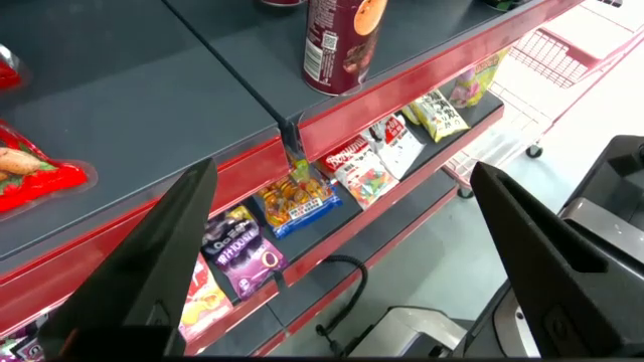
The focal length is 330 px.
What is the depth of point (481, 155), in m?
1.465
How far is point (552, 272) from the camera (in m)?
0.084
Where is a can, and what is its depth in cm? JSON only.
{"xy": [343, 26], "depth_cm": 27.2}
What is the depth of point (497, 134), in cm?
154.4
